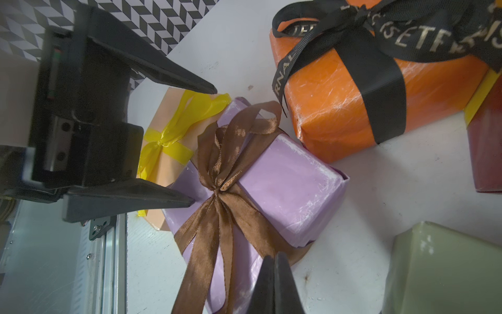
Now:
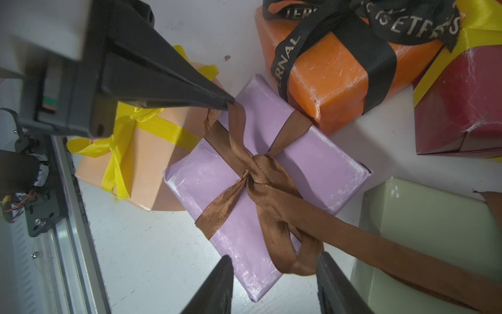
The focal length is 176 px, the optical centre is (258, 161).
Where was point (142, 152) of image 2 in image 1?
[162, 174]
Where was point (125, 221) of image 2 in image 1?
[151, 236]
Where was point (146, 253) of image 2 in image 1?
[161, 271]
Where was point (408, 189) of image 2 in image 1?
[448, 240]
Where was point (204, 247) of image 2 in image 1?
hidden
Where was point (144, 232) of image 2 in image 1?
[163, 250]
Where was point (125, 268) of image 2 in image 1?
[144, 283]
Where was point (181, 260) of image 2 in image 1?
hidden
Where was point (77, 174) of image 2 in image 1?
hidden
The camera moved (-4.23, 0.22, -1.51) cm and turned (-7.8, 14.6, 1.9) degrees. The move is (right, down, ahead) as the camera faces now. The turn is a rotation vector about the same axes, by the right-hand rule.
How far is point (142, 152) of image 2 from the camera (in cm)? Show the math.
In image 1: (162, 174)
Lens distortion: small
With the camera's turn undone = (162, 174) rotated by (7.8, -14.6, -1.9) degrees = (93, 155)
Parallax in x = 93 - 142 = -49 px
Pixels from centre = 93 - 258 = -165 px
Depth = (focal length × move right - pixels from centre × move ahead) / parallax = (176 × (-4.23) - (-165) × (-1.51)) / (-49) = (-744.48 - 249.15) / (-49) = -993.63 / (-49) = 20.3 cm
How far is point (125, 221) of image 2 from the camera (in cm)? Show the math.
In image 1: (151, 236)
Lens distortion: small
With the camera's turn undone = (151, 236) rotated by (7.8, -14.6, -1.9) degrees = (88, 226)
Parallax in x = 88 - 125 = -37 px
Pixels from centre = 88 - 258 = -170 px
Depth = (focal length × move right - pixels from centre × move ahead) / parallax = (176 × (-4.23) - (-170) × (-1.51)) / (-37) = (-744.48 - 256.7) / (-37) = -1001.18 / (-37) = 27.1 cm
